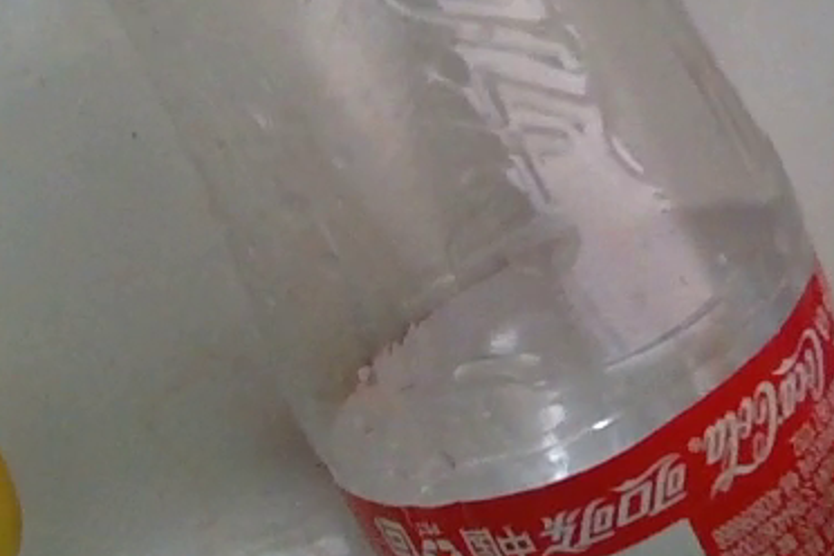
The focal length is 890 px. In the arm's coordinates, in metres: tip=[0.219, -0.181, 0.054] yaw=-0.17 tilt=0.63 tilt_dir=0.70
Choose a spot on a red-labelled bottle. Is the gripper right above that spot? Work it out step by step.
Red-labelled bottle: at (483, 205)
Going straight down, the gripper lands at: (453, 485)
Gap right in the picture ≈ -0.001 m
Gap up in the picture ≈ 0.030 m
Picture right, in the arm's axes = (cos(yaw), sin(yaw)) = (cos(-0.17), sin(-0.17)) = (0.986, -0.169)
Picture up, in the arm's axes = (-sin(yaw), cos(yaw)) = (0.169, 0.986)
Move = gap right × picture right + gap up × picture up = -0.001 × (0.986, -0.169) + 0.030 × (0.169, 0.986) = (0.004, 0.030) m
New position = tip + move = (0.219, -0.181) + (0.004, 0.030) = (0.223, -0.151) m
Length of the move = √(0.004² + 0.030²) = 0.030 m
Lined up (within 0.02 m)? 0.030 ≥ 0.02, so no
